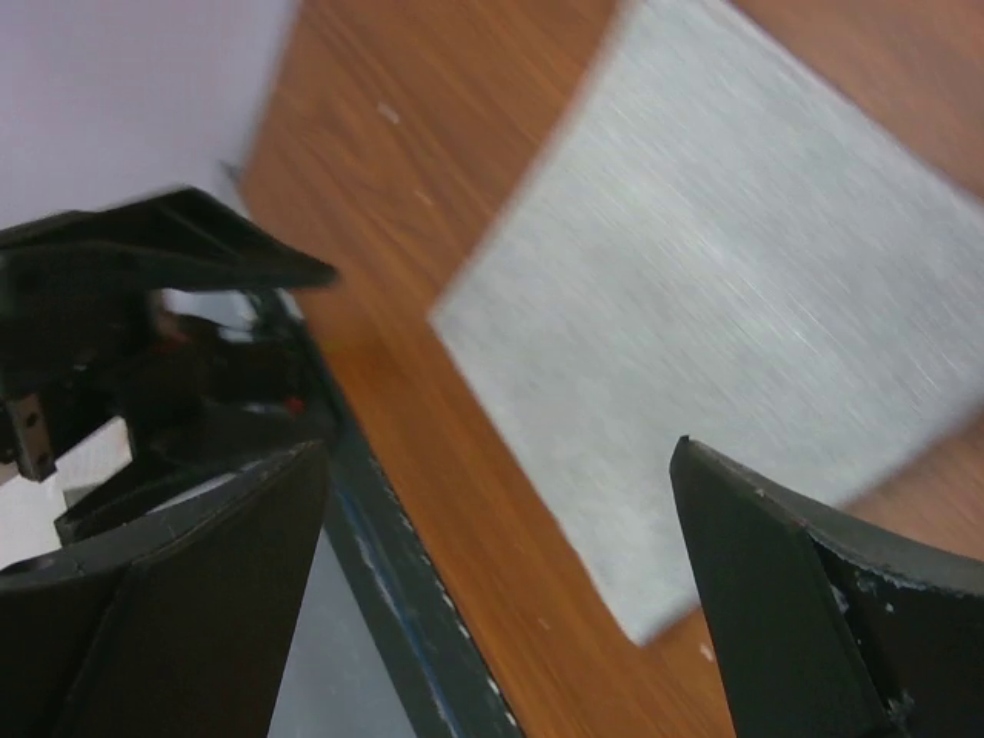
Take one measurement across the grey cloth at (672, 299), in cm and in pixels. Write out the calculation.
Actual size ≈ 25.9 cm
Opposite edges: (493, 422), (899, 146)
Apparent size = √((899 - 493)² + (422 - 146)²) = 491 px
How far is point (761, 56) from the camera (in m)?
0.268
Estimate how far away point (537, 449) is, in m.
0.374
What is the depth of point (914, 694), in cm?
6.5
